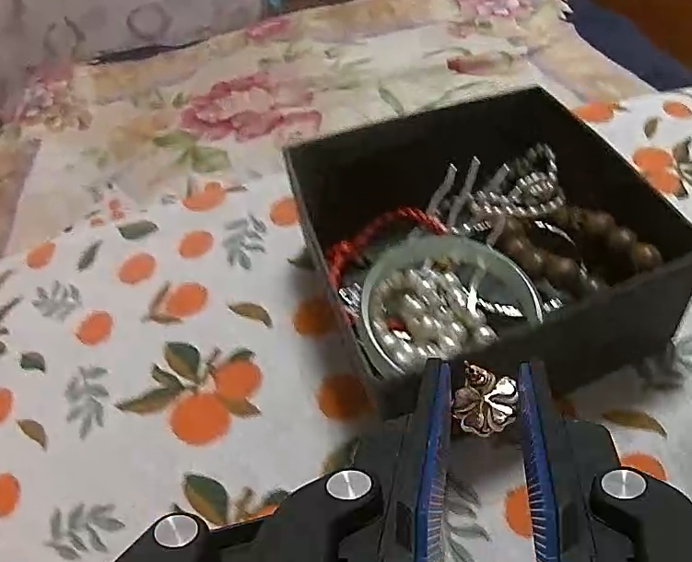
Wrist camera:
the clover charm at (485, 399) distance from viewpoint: 123 mm
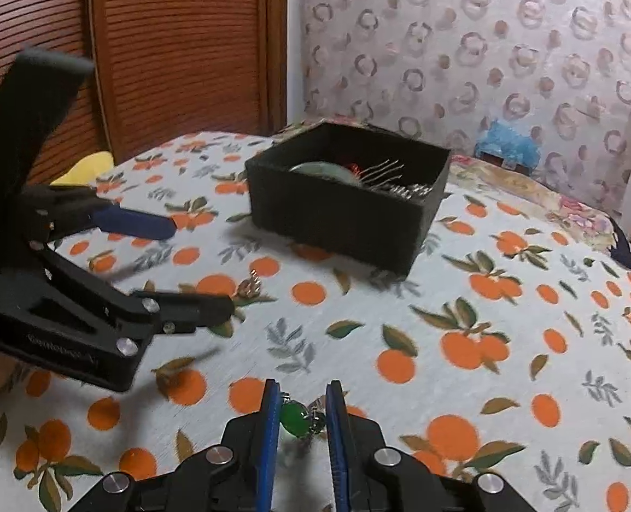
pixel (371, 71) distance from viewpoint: 1922 mm
